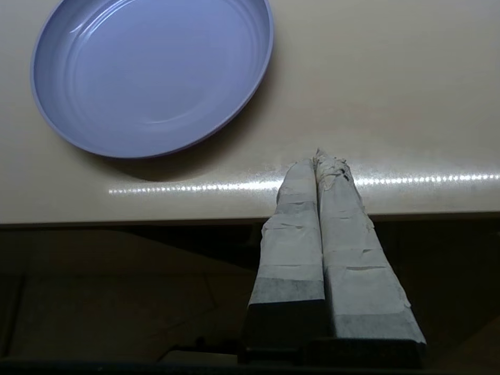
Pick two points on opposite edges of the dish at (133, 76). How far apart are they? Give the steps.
True span ~ 18.4 cm
Endpoints: (30, 76), (263, 76)
Span in pixels = 263 - 30 = 233 px
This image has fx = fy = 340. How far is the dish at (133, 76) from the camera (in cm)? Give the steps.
Depth = focal length * true span / span in pixels = 340 * 18.4 / 233 = 26.8 cm
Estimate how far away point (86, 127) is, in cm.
27.2
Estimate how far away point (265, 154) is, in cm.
25.8
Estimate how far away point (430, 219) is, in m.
0.238
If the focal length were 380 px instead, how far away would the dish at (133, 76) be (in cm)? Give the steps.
Depth = focal length * true span / span in pixels = 380 * 18.4 / 233 = 30.0 cm
